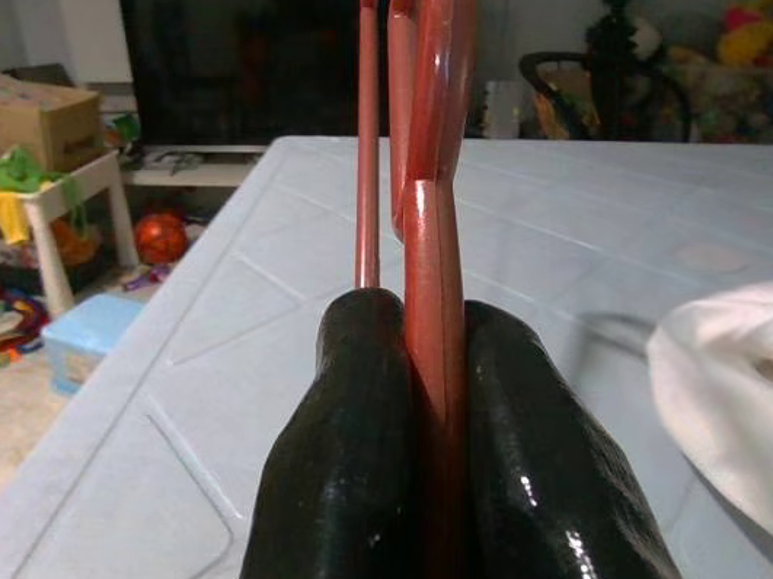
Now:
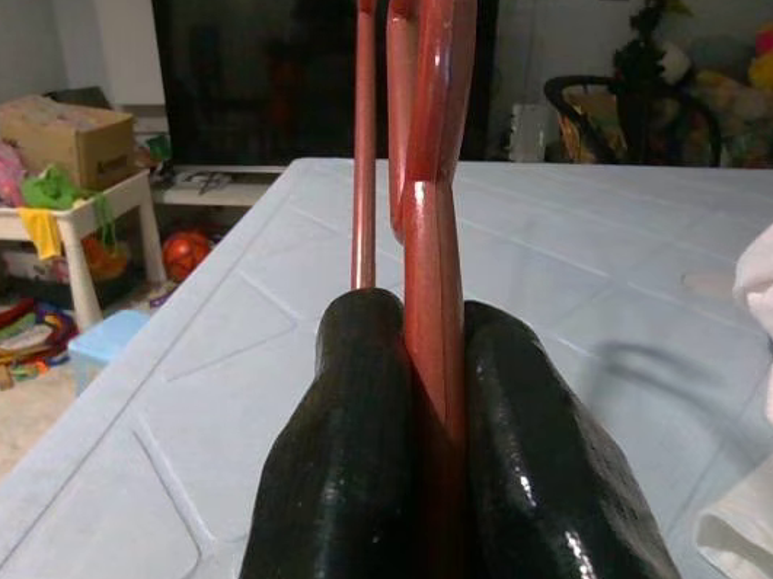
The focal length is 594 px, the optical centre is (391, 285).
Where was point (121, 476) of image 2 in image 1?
[140, 460]
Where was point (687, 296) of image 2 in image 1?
[679, 268]
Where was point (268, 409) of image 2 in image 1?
[281, 389]
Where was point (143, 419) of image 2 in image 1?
[156, 403]
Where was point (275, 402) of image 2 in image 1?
[287, 382]
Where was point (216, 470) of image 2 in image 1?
[236, 451]
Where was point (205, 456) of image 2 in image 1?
[224, 437]
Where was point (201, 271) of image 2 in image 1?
[196, 253]
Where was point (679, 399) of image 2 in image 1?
hidden
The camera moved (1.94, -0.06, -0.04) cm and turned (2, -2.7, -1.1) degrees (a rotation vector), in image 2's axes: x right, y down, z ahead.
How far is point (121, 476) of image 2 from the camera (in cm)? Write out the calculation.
Match in image 1: (140, 460)
Lens distortion: small
Without the rotation = (140, 460) rotated by (-2, 2.7, 1.1) degrees = (166, 475)
Disparity in x = 166 - 121 = 45 px
Pixels from centre = 166 - 391 = -225 px
Depth = (focal length · move right - pixels from centre · move ahead) / disparity = (594 · 1.94 - (-225) · (-0.04)) / 45 = (1152.36 - 9) / 45 = 1143.36 / 45 = 25.4 cm
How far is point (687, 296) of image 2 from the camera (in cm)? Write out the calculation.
Match in image 1: (679, 268)
Lens distortion: small
Without the rotation = (679, 268) rotated by (-2, 2.7, 1.1) degrees = (714, 295)
Disparity in x = 714 - 687 = 27 px
Pixels from centre = 714 - 391 = 323 px
Depth = (focal length · move right - pixels from centre · move ahead) / disparity = (594 · 1.94 - 323 · (-0.04)) / 27 = (1152.36 - (-12.92)) / 27 = 1165.28 / 27 = 43.2 cm
